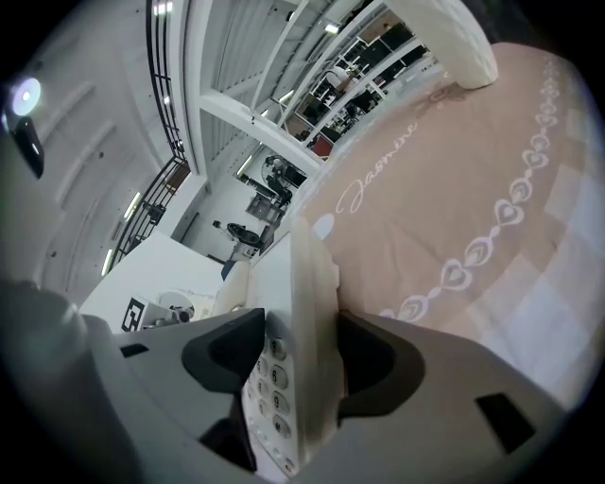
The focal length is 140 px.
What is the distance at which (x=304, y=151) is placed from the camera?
178.7 cm

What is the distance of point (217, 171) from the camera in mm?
4135

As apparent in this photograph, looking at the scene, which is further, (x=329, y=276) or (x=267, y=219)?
(x=267, y=219)

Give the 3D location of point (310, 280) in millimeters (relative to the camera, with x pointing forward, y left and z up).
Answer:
(88, -6, -24)

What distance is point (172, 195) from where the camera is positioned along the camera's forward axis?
311.3cm

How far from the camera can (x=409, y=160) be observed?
0.397 ft

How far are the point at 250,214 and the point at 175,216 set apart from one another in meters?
2.435

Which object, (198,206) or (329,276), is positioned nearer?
(329,276)

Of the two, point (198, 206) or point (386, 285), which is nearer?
point (386, 285)

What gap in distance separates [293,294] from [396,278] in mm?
73

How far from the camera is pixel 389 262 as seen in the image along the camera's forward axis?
0.100m

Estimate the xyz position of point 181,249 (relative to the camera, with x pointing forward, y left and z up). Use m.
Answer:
(1.828, 1.836, -0.120)

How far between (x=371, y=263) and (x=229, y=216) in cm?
513.4

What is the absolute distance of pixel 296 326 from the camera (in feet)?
0.255

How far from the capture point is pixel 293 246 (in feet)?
0.312

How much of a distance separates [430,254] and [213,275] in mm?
2460

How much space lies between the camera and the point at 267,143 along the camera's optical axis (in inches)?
66.98

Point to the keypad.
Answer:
(274, 373)
